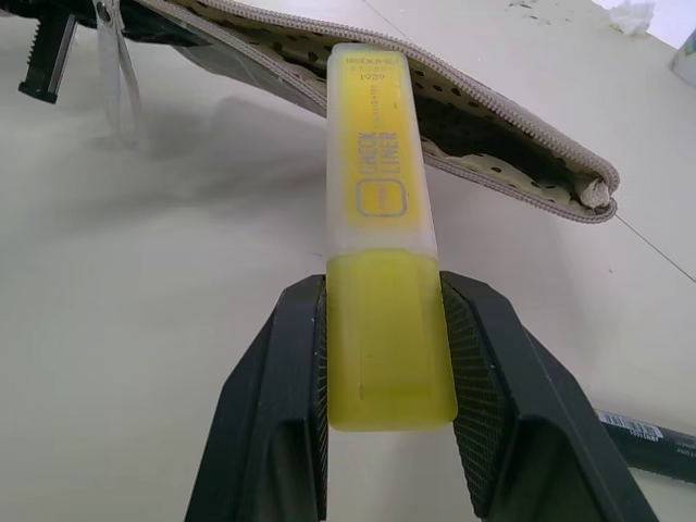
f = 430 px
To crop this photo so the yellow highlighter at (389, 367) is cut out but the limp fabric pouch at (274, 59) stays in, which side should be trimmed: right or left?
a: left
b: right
b

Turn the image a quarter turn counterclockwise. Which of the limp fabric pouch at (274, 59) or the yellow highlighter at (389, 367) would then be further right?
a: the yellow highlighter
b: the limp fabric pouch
a

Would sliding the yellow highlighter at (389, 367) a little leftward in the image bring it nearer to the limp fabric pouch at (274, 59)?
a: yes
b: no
a

